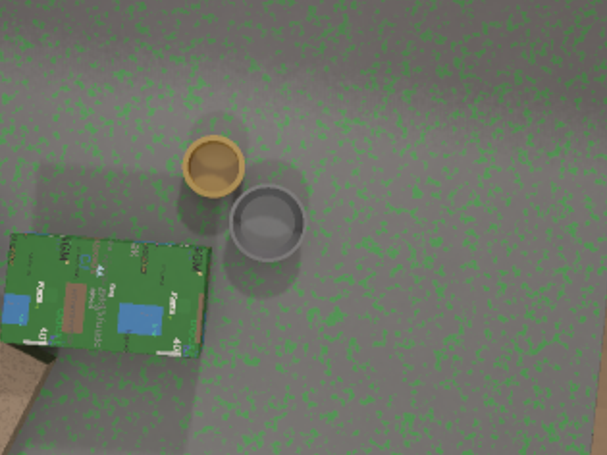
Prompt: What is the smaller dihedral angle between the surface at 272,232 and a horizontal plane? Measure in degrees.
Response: 0°

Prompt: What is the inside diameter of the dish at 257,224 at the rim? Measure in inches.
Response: 2.4 in

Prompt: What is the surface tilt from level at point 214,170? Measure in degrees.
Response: 0°

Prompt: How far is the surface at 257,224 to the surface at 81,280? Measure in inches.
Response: 6.3 in

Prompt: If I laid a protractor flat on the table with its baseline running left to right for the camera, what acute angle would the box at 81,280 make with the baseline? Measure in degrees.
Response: 4°

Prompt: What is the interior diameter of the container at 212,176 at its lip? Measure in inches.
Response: 1.8 in

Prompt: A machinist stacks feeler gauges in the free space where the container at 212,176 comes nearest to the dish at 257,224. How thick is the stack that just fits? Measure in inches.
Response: 0.3 in

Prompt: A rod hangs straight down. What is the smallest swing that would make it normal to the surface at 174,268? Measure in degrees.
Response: 0°

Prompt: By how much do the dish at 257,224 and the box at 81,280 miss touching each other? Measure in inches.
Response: 0.8 in

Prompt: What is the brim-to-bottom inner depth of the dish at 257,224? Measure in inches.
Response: 0.7 in

